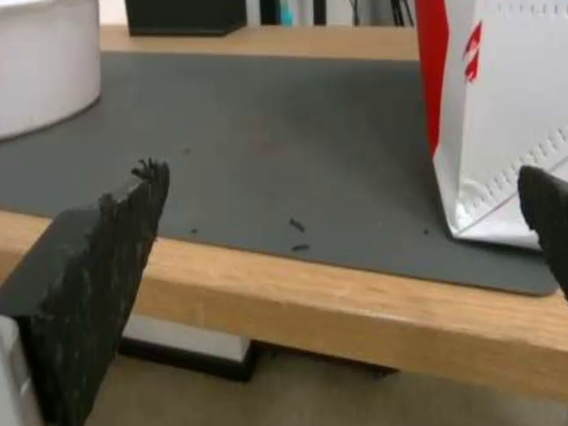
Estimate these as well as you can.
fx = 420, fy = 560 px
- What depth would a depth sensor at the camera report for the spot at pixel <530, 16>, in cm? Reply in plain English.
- The z-distance from the camera to the spot at pixel <530, 16> is 19.3 centimetres.
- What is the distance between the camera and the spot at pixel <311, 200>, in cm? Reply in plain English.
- From the viewpoint of this photo, the spot at pixel <311, 200> is 29.5 centimetres away.
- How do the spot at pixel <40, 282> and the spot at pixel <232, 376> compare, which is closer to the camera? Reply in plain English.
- Out of the spot at pixel <40, 282> and the spot at pixel <232, 376>, closest to the camera is the spot at pixel <40, 282>.
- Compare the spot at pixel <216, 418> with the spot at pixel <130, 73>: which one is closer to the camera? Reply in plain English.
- When the spot at pixel <216, 418> and the spot at pixel <130, 73> are compared by distance to the camera, the closer is the spot at pixel <130, 73>.
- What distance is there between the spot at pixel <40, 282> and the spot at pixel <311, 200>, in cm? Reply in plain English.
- A string stretched from the spot at pixel <40, 282> to the spot at pixel <311, 200> would measure 21.8 centimetres.
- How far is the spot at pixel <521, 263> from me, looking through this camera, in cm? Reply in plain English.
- Seen from the camera, the spot at pixel <521, 263> lies at a depth of 22.3 centimetres.
